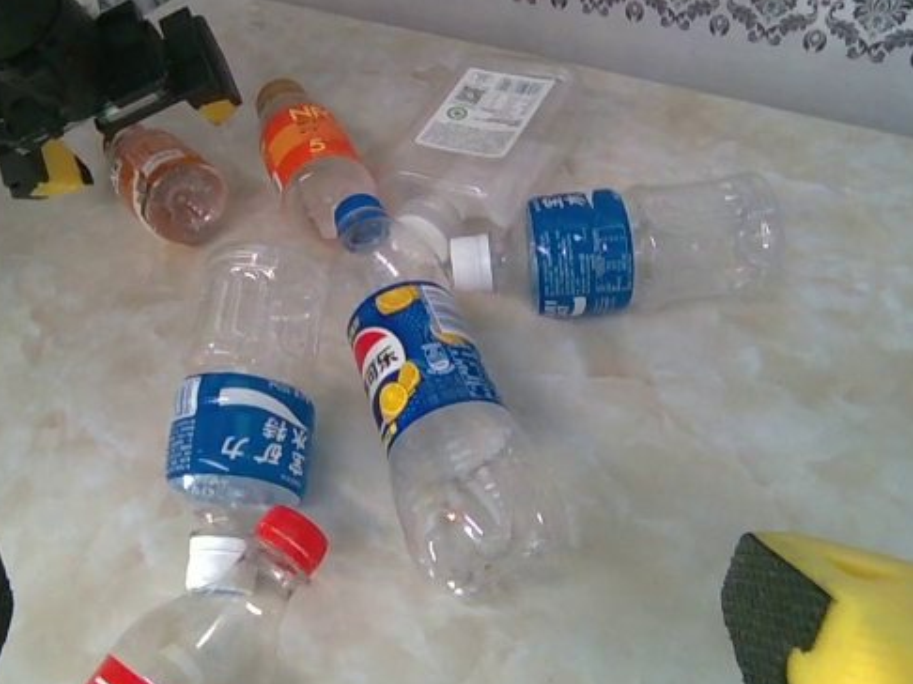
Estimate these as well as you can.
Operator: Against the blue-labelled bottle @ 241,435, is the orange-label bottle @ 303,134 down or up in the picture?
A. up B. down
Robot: A
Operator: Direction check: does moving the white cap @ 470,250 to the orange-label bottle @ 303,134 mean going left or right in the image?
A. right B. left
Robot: B
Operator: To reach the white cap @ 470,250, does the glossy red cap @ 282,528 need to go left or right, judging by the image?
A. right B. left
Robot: A
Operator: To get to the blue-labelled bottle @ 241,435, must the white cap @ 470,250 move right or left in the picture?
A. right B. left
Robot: B
